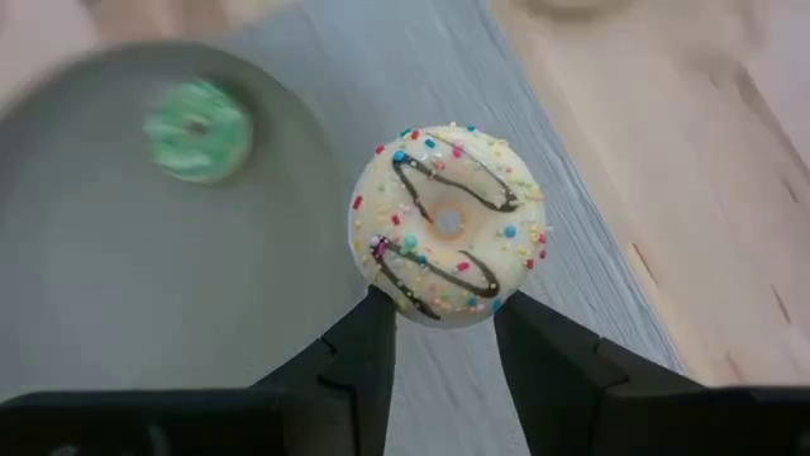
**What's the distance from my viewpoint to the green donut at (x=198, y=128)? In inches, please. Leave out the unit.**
7.7

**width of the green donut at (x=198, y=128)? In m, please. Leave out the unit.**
0.049

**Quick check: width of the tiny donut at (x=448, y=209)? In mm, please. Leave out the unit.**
48

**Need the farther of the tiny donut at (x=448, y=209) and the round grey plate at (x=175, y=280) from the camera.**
round grey plate

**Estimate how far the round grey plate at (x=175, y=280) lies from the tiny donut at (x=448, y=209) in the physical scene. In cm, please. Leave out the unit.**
16.4

